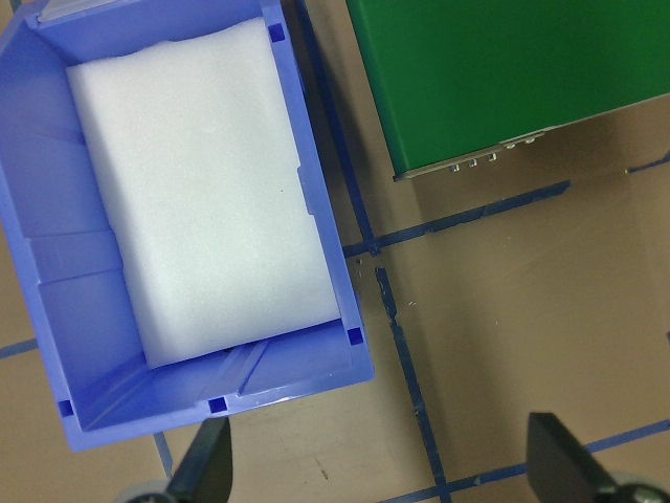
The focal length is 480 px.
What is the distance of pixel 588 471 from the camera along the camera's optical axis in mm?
110

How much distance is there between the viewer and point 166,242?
0.40m

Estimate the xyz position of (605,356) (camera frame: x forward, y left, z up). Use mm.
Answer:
(438, -241, -95)

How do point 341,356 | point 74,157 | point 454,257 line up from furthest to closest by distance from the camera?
point 454,257 > point 74,157 > point 341,356

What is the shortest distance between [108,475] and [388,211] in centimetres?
36.0

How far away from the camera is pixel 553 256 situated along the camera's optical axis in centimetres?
43.0

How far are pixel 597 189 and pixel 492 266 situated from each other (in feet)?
0.37

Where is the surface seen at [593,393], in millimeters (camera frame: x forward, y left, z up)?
(441, -231, -129)

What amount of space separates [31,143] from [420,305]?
12.92 inches

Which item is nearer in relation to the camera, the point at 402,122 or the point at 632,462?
the point at 402,122

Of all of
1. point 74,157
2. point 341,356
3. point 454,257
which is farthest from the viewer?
point 454,257

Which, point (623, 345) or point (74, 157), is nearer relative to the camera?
point (74, 157)

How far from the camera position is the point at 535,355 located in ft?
1.44

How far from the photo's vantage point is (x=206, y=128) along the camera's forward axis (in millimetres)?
396

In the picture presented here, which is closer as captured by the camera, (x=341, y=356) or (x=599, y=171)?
(x=341, y=356)

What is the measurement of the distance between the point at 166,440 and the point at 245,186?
0.25 meters

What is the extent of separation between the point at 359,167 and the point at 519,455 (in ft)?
0.99

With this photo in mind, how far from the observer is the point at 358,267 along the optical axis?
1.424 ft

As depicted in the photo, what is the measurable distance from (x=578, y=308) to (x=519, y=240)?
82mm

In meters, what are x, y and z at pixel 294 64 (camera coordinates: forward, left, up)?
(0.294, 0.027, 0.114)

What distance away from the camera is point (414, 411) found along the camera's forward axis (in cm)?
44.5

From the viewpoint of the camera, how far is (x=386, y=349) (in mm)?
440

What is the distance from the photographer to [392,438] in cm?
44.8
